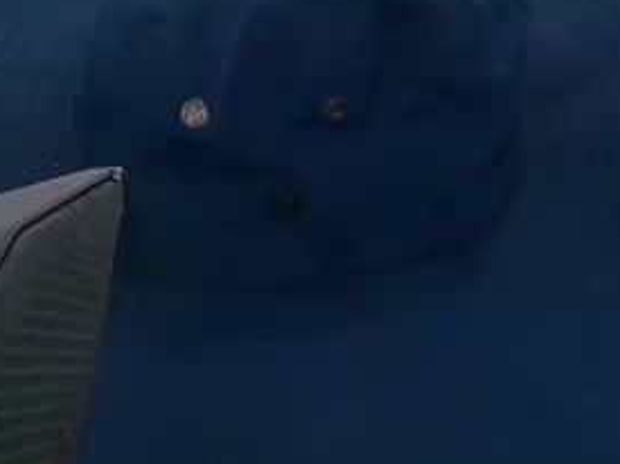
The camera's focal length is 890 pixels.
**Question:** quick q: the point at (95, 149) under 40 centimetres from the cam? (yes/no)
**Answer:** Yes.

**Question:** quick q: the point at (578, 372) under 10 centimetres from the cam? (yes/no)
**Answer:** No.

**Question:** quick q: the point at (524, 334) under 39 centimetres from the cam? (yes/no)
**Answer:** Yes.

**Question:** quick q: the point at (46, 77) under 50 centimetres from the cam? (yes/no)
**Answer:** Yes.

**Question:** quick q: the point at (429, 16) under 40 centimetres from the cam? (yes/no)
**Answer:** Yes.

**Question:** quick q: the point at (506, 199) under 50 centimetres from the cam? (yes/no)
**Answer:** Yes.

